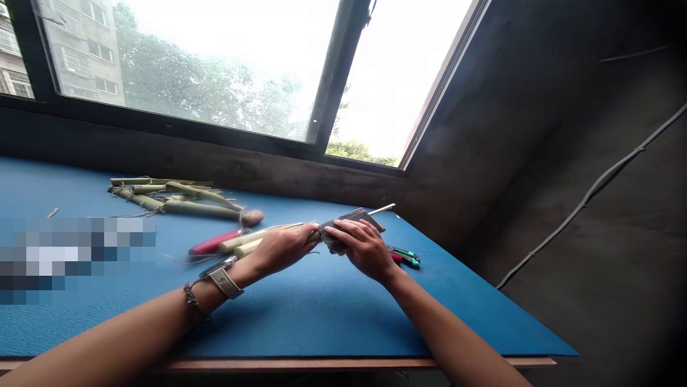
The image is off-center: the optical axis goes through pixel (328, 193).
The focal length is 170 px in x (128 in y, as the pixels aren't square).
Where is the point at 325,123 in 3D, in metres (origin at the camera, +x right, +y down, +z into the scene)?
(-0.014, -0.373, 0.678)

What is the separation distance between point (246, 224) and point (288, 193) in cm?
38.9

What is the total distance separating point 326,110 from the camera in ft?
2.172

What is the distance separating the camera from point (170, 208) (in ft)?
1.378

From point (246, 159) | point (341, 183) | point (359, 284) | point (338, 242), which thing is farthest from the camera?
point (341, 183)

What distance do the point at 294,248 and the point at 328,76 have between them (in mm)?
774

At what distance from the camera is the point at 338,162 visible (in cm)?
74.9

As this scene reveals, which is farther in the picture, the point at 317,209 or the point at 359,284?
the point at 317,209

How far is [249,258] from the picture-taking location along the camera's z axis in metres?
0.236

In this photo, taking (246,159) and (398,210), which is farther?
(398,210)

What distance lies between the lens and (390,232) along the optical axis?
0.576 meters

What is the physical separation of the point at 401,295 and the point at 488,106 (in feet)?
3.257

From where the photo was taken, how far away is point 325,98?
64.4 centimetres

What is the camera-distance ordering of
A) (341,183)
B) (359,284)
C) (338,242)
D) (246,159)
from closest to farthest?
(338,242) → (359,284) → (246,159) → (341,183)

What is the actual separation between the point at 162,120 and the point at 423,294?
1010 mm

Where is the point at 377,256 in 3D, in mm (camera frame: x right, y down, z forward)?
(71, 125, 250)

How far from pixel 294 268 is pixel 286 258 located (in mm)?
96

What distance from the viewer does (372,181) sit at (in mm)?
802

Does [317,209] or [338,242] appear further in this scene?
[317,209]

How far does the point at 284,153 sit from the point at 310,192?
257 millimetres

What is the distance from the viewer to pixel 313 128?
0.701 m

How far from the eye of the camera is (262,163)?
2.324 ft

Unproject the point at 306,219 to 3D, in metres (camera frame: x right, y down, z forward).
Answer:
(-0.118, 0.176, 0.856)
